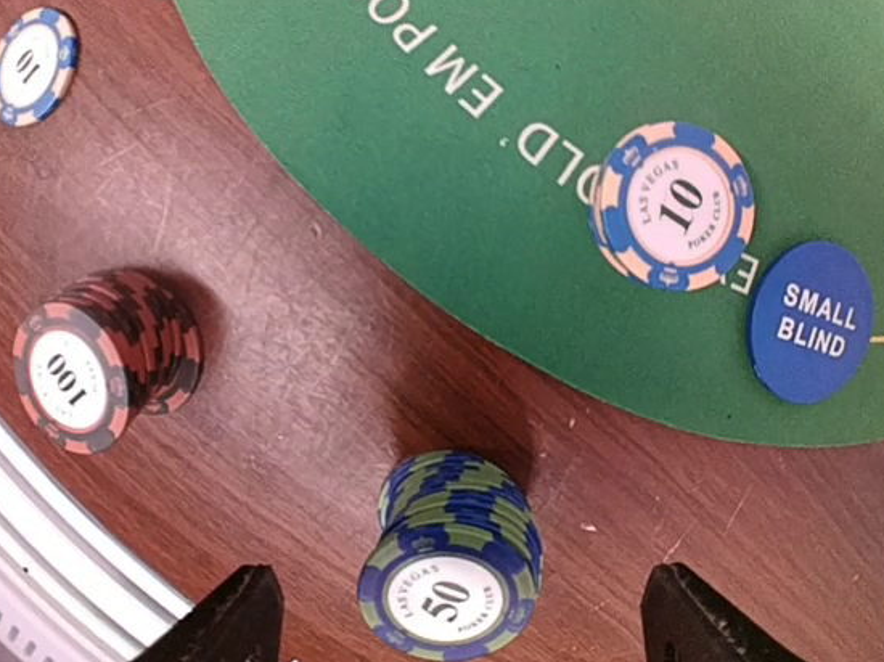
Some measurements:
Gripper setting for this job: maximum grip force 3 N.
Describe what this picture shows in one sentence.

Poker chips, some in tall stacks, and a blue small blind button sit on a dark wood surface and a green poker mat, with black gripper tips at the bottom edge.

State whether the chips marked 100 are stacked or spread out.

The chips marked 100 are stacked.

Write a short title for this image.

Poker chips beside a green mat

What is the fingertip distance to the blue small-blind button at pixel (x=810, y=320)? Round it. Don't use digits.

twelve centimetres

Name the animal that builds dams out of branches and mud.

The beaver

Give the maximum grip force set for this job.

3 N

